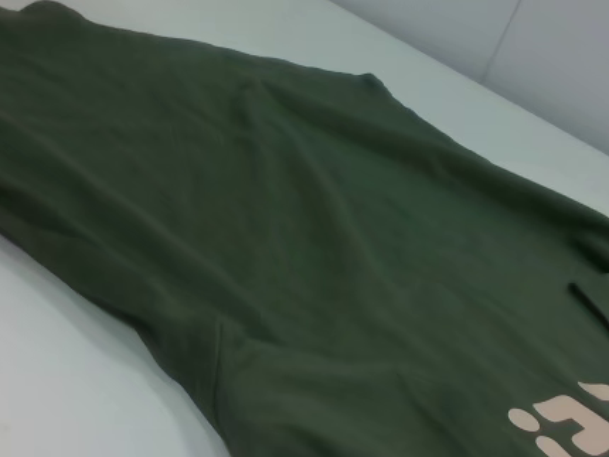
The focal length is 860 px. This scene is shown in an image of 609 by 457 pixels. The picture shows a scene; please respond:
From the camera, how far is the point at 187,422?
284mm

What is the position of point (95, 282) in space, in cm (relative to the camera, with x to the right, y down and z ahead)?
(-8.2, 2.1, 33.3)

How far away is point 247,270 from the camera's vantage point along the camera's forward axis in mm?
398

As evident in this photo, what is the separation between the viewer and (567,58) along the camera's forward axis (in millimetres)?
1081

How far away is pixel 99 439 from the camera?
26.1 centimetres

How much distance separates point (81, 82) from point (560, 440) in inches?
14.31

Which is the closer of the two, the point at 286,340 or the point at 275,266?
the point at 286,340

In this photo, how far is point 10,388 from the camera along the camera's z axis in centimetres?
26.7

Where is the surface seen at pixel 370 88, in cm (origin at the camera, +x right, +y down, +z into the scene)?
(6.2, -13.3, 83.1)

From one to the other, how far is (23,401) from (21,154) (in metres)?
0.184

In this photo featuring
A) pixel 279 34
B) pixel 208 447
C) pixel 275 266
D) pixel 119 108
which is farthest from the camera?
pixel 279 34

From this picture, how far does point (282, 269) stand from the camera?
413mm

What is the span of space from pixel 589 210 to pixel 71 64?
0.373 meters

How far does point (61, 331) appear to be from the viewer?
11.97 inches

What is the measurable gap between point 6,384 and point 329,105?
1.504 feet

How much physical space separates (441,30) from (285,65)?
0.472 metres

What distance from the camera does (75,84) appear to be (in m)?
0.547

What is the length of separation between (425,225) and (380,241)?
0.064 metres

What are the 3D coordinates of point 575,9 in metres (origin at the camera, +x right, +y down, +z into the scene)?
(0.322, -0.261, 1.074)

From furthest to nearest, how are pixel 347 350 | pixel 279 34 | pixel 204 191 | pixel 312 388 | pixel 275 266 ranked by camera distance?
pixel 279 34 > pixel 204 191 > pixel 275 266 > pixel 347 350 > pixel 312 388

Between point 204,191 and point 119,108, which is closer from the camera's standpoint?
point 204,191

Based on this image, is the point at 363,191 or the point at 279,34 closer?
the point at 363,191

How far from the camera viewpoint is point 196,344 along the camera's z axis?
0.313 meters
